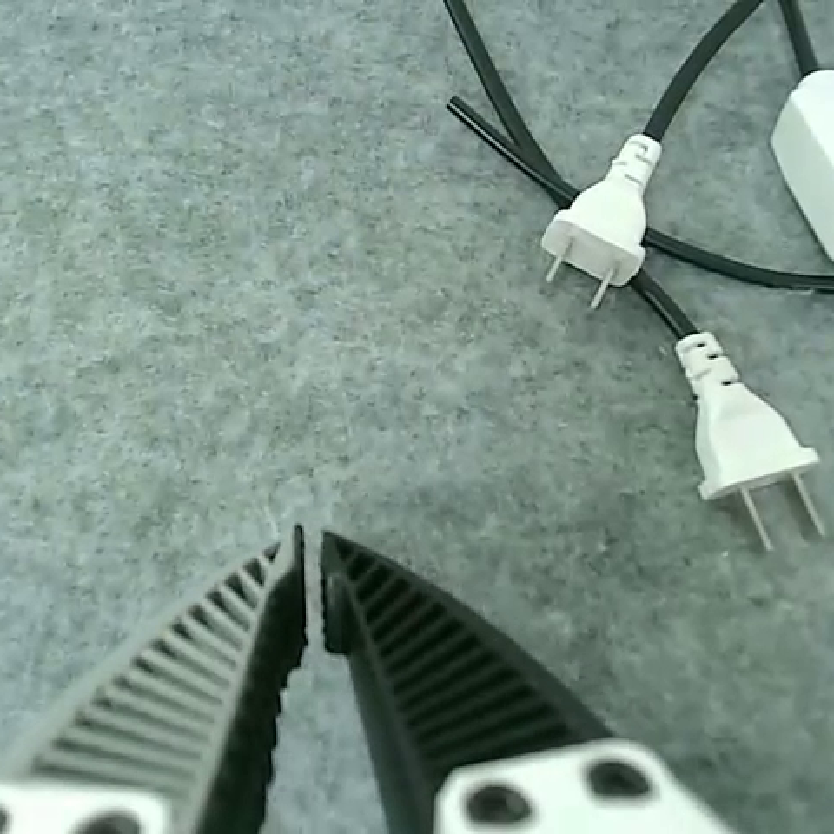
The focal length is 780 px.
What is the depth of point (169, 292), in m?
0.21
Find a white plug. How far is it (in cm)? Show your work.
Pixel: (593, 235)
Opposite edges: (582, 192), (644, 250)
Apparent size = sqrt((644 - 582)**2 + (250 - 192)**2) = 85 px
Actual size ~ 2.1 cm
Distance = focal length * actual size / apparent size = 780 * 2.1 / 85 = 19.3 cm
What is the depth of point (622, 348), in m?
0.20
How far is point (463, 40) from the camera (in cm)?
23.0
